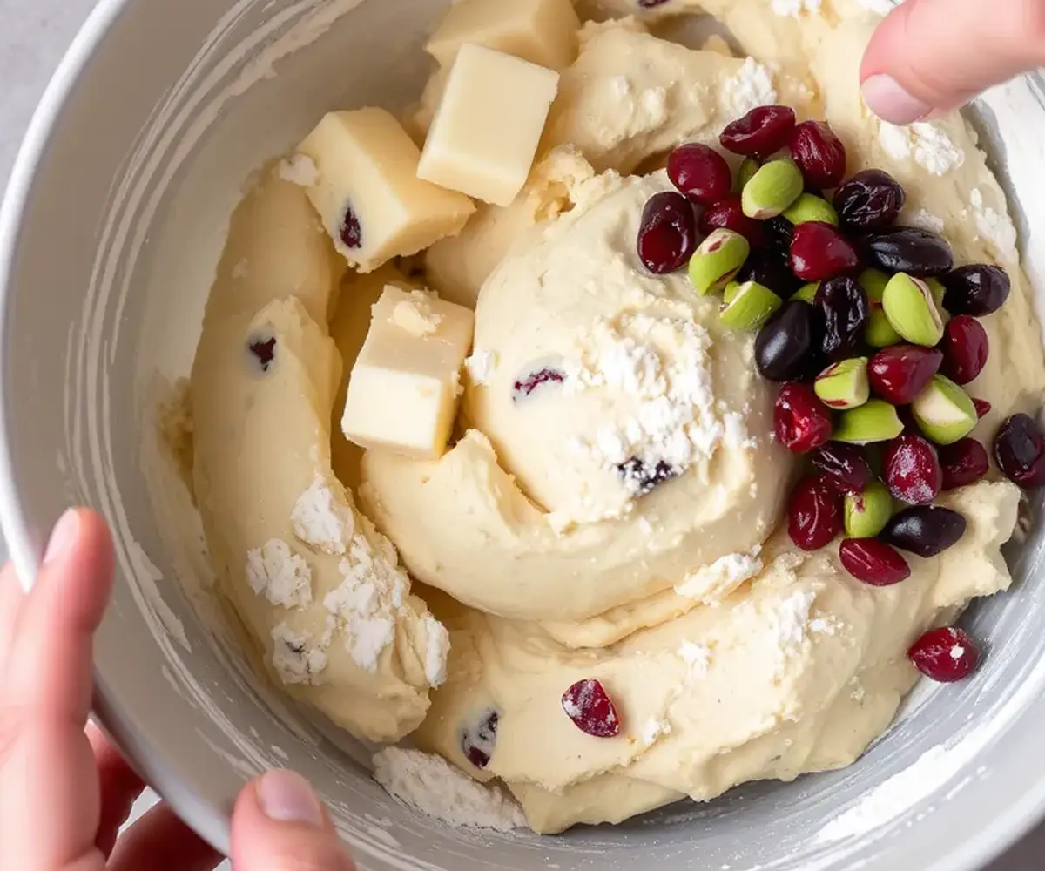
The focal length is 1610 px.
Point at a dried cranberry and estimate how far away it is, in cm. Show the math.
Location: (909, 252)
Endpoints: (863, 245), (953, 259)
Size in the image = √((953 − 863)² + (259 − 245)²) = 91 px
Physical size ≈ 1.5 cm
Distance from the camera = focal length × physical size ÷ size in the image = 1610 × 1.5 ÷ 91 = 26.5 cm
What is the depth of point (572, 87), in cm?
27.9
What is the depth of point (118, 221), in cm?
25.4
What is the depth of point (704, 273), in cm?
25.9
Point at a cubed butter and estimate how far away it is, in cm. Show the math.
Location: (377, 188)
Endpoints: (320, 121), (425, 246)
Size in the image = √((425 − 320)² + (246 − 121)²) = 163 px
Physical size ≈ 2.8 cm
Distance from the camera = focal length × physical size ÷ size in the image = 1610 × 2.8 ÷ 163 = 27.7 cm
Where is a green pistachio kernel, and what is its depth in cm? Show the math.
Location: (868, 423)
Endpoints: (835, 429), (899, 417)
Size in the image = √((899 − 835)² + (429 − 417)²) = 65 px
Physical size ≈ 1.0 cm
Distance from the camera = focal length × physical size ÷ size in the image = 1610 × 1.0 ÷ 65 = 24.8 cm
